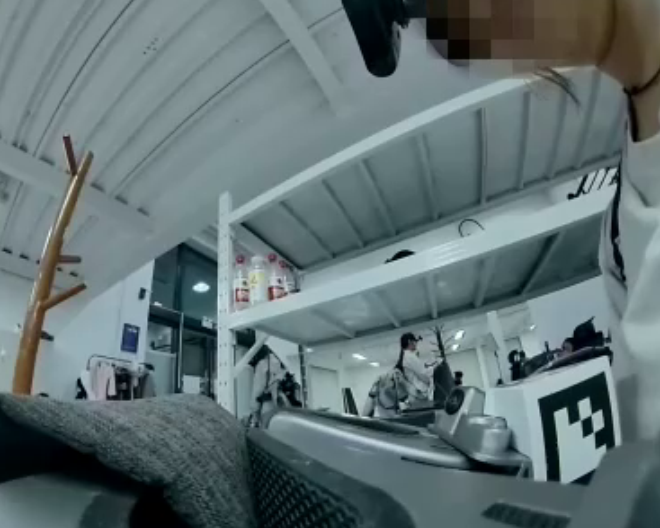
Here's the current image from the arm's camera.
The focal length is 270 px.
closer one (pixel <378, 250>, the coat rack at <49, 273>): The coat rack at <49, 273>.
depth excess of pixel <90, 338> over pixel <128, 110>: 1.26 meters.
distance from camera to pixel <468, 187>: 1.18 meters.
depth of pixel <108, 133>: 1.45 meters.
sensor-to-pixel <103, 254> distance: 2.51 meters.
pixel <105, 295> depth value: 3.12 meters.
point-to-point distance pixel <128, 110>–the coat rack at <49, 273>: 1.73 meters.
